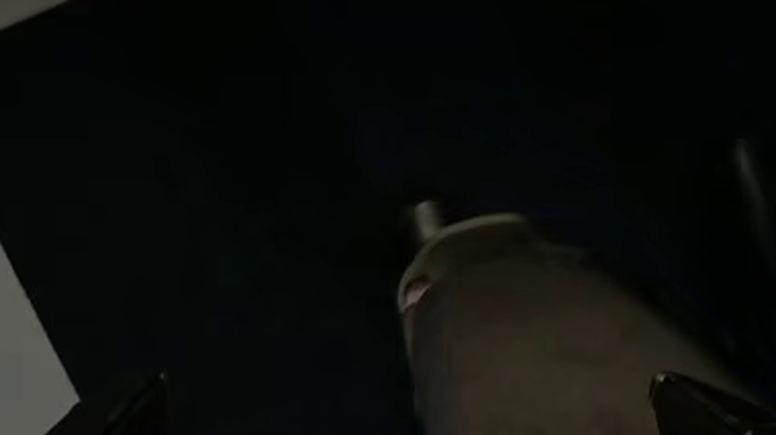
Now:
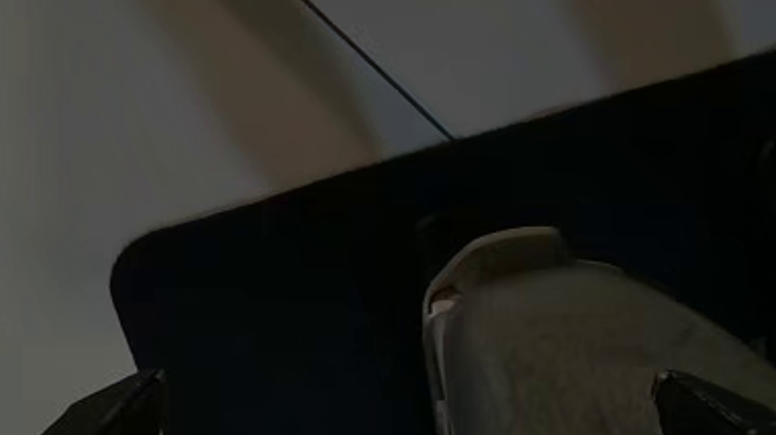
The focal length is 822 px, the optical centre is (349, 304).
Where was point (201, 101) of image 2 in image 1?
out of view
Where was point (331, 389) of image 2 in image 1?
[172, 188]
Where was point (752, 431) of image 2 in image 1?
on the gripper
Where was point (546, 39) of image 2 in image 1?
out of view
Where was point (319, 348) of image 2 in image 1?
[154, 145]
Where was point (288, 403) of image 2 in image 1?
[130, 207]
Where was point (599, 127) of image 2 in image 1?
out of view
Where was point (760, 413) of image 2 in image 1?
on the gripper
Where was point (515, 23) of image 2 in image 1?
out of view
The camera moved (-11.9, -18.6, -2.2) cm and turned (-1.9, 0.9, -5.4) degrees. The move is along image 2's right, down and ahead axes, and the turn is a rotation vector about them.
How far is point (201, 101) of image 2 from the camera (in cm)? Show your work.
In image 1: out of view, so can't triangulate
Estimated depth: about 59.1 cm
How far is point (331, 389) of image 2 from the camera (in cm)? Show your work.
In image 1: (172, 188)
Lens distortion: small
Without the rotation = (172, 188) rotated by (1.9, -0.9, 5.4) degrees = (171, 143)
Parallax in y = 143 - 389 = -246 px
Pixels from centre = 143 - 304 = -161 px
Depth = (focal length * move down - pixels from centre * move ahead) / parallax = (822 * (-18.6) - (-161) * (-2.2)) / (-246) = (-15289.2 - 354.2) / (-246) = -15643.4 / (-246) = 63.6 cm
